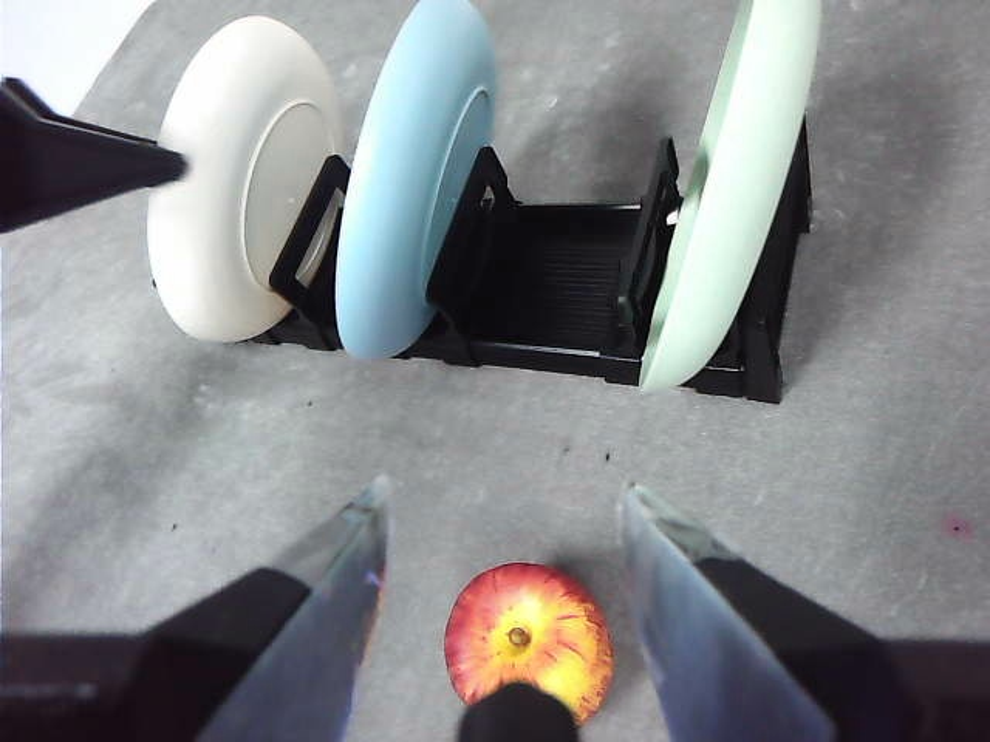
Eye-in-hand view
TCP advance needed to reach the apple near 526,636 (m) ... 0.118
wrist-cam end effector alignment to the apple near 526,636 (m) ... 0.009 right and 0.139 down
